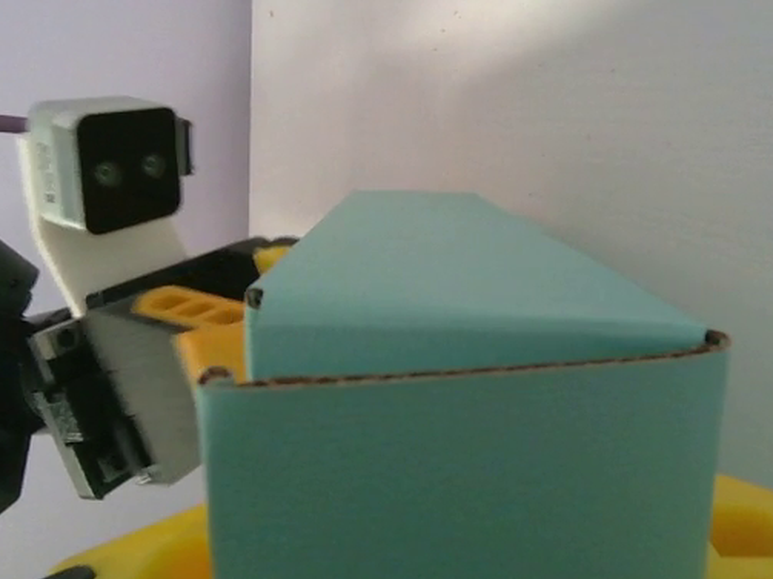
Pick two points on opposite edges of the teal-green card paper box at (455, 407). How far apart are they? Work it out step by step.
Actual span ≈ 4.4 cm
Edge pixels: (199, 407), (721, 407)
Span in pixels = 721 - 199 = 522 px
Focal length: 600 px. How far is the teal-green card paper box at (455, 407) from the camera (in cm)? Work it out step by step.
Depth = focal length · actual span / span in pixels = 600 · 4.4 / 522 = 5.1 cm
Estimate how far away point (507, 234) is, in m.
0.103
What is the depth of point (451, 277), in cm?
6.6
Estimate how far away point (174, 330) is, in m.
0.160
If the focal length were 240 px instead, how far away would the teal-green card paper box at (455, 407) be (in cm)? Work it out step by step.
Depth = focal length · actual span / span in pixels = 240 · 4.4 / 522 = 2.0 cm
